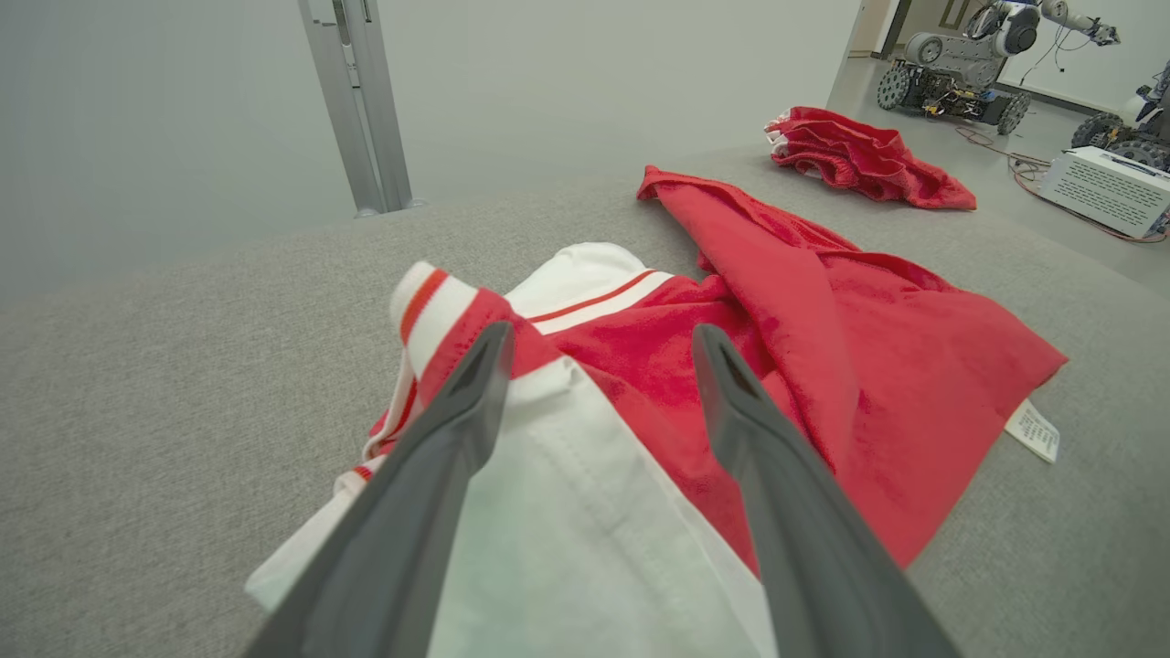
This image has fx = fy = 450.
### Judging by the image, how wide do you think the red cloth seen at x=859, y=153 is in centimeters?
5.9 centimetres

### So how long's the red cloth seen at x=859, y=153 in centimeters?
20.4 centimetres

### Let me check the distance from the red cloth seen at x=859, y=153 to the garment seen at x=899, y=366. (in centimeters)
26.0 centimetres

